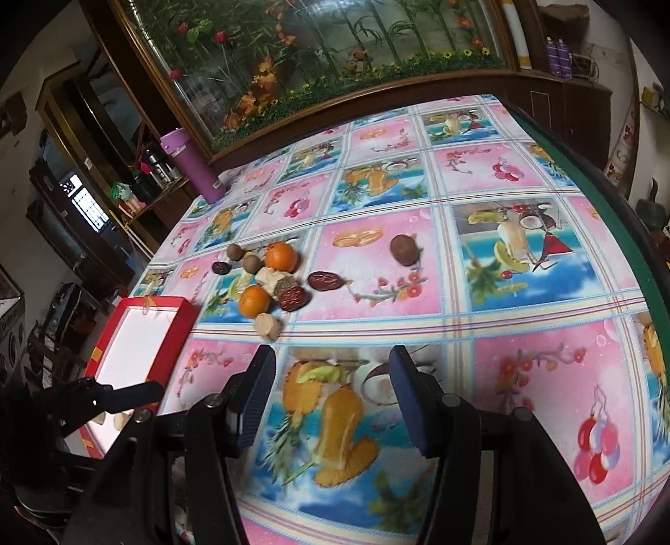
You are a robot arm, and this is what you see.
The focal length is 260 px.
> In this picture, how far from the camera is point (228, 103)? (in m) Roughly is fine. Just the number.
1.11
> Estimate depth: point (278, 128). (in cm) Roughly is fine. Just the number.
113
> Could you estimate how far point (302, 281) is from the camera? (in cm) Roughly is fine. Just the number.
25
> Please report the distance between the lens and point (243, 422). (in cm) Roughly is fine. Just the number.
7
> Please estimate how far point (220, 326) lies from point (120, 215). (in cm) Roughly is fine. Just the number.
219
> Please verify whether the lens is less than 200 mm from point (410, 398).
yes
